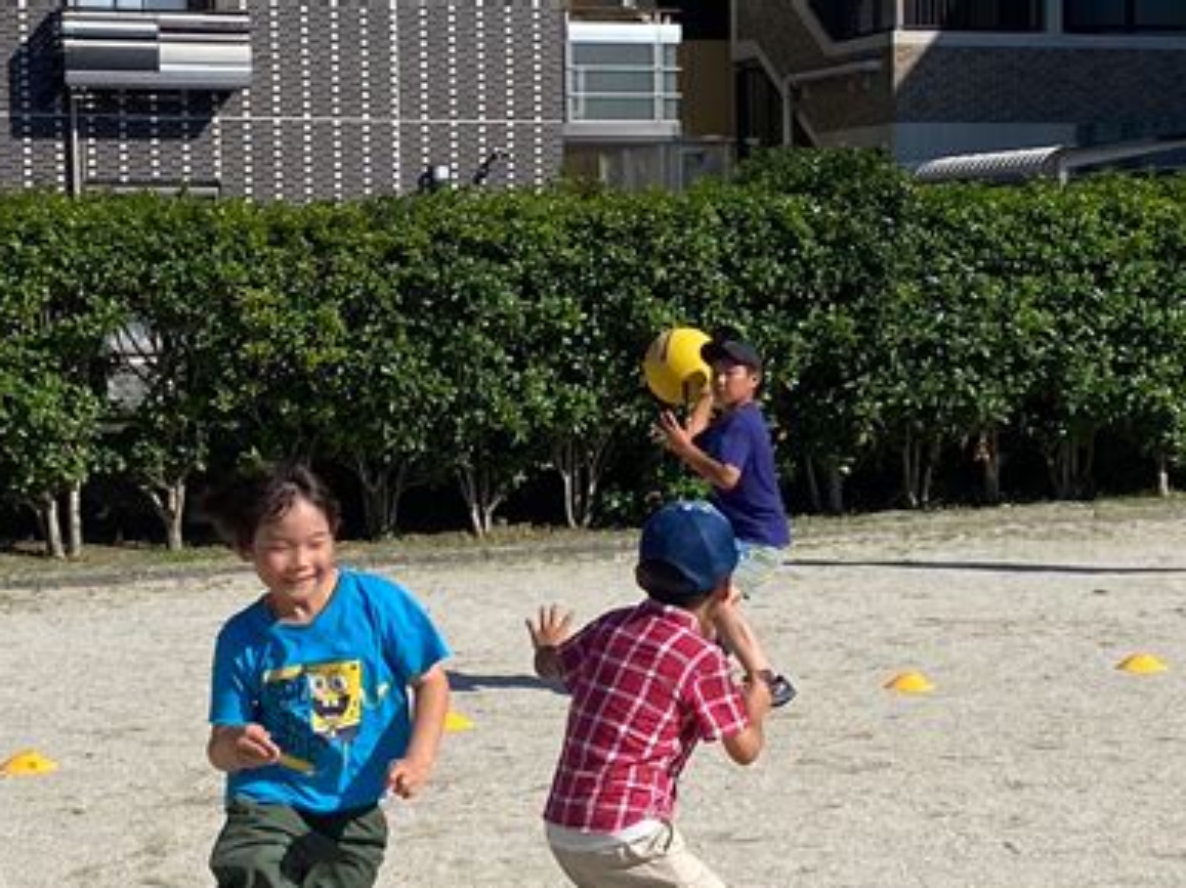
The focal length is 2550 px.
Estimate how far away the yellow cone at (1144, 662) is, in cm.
1035.2
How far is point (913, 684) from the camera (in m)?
10.055
